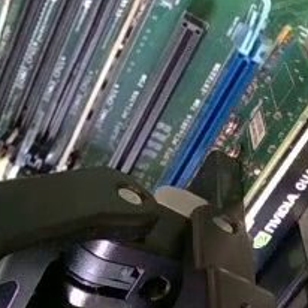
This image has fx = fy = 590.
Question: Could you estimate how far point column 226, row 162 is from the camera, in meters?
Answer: 0.144 meters

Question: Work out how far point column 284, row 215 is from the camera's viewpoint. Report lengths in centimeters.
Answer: 12.9 centimeters

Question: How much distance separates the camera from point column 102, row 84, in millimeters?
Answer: 213 millimeters

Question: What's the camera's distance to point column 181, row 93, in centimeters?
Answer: 21.3 centimeters

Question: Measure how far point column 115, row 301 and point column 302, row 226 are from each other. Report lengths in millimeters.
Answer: 48 millimeters

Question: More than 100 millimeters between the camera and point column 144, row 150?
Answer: yes

